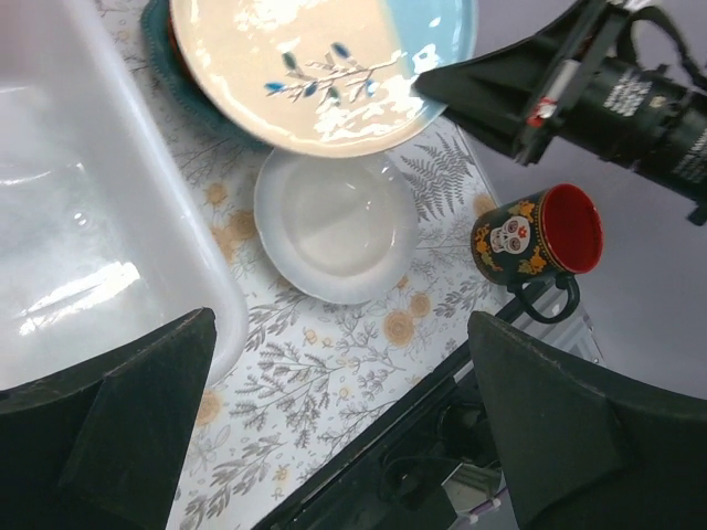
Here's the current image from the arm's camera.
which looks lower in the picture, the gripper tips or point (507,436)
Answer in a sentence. Point (507,436) is lower in the picture.
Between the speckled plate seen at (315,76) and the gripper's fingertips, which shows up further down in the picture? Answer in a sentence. The gripper's fingertips are further down in the picture.
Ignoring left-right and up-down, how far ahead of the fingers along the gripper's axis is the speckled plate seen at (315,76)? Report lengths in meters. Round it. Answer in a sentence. The along-axis distance from the fingertips to the speckled plate seen at (315,76) works out to 0.20m.
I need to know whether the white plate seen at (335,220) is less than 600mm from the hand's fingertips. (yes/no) Yes.
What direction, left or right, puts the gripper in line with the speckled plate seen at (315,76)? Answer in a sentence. To line up with the speckled plate seen at (315,76), the gripper must shift left.
